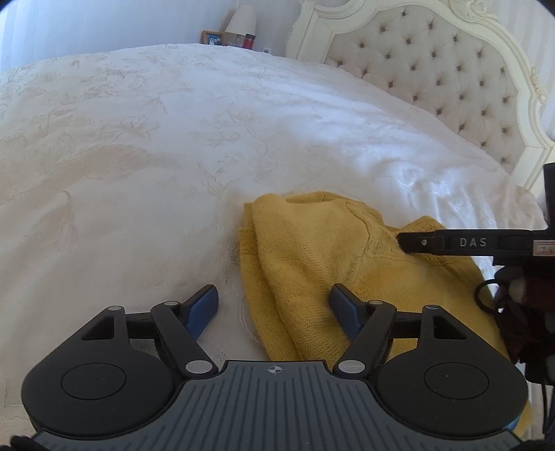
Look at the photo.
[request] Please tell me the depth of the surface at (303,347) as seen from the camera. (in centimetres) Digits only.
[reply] 11.7
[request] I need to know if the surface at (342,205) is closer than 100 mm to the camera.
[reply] Nope.
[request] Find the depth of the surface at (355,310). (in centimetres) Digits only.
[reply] 10.5
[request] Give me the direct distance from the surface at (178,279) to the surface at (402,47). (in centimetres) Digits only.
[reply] 159.3
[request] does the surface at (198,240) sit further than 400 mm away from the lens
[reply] Nope.
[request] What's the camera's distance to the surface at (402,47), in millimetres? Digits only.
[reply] 1035
